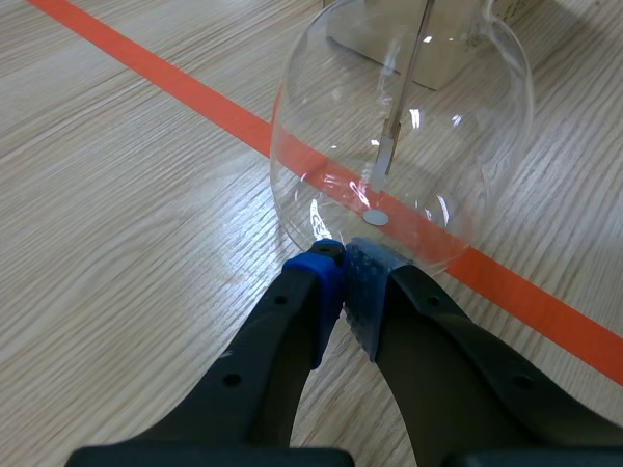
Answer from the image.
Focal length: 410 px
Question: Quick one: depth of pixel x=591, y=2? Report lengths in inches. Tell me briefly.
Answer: Approximately 12.7 in.

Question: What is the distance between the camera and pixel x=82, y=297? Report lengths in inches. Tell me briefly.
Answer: 6.6 in from the camera.

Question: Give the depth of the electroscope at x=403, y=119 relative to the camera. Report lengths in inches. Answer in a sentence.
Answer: It's roughly 10.4 in from the lens.

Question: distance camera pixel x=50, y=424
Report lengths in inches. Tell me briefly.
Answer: Looks like 5.5 in.

